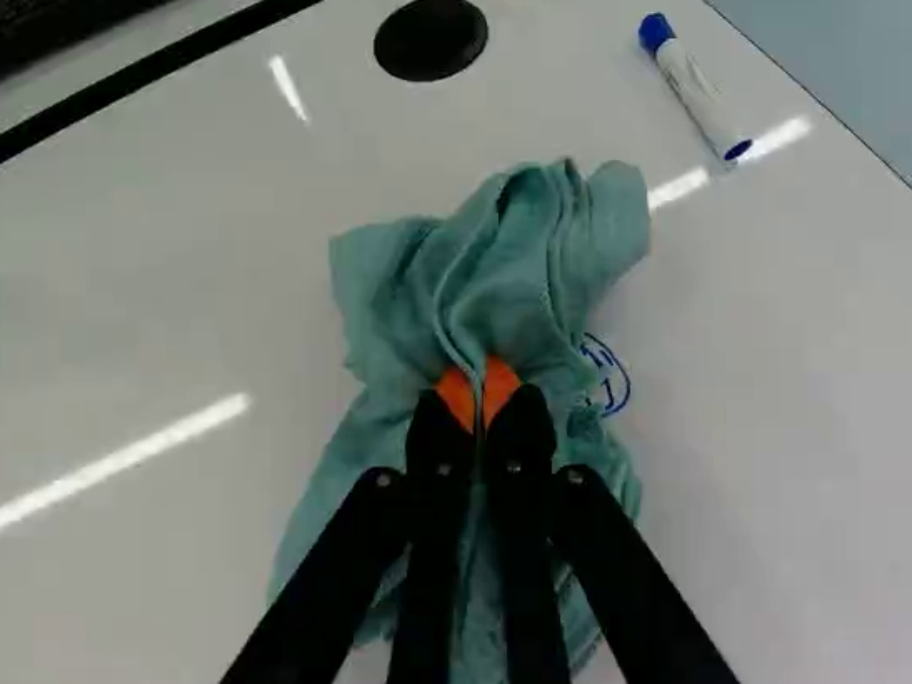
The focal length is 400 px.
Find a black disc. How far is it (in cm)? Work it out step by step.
Location: (429, 39)
Edges: (375, 39), (486, 39)
Size in the image = 486 − 375 = 111 px
Actual size ≈ 8.8 cm
Distance = focal length × actual size / size in the image = 400 × 8.8 / 111 = 31.7 cm
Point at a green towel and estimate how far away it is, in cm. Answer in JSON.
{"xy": [502, 277], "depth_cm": 14.4}
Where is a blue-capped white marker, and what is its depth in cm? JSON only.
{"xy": [699, 94], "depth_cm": 25.4}
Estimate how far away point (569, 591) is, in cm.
13.5
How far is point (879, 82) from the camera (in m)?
1.155
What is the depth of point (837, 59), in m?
1.194
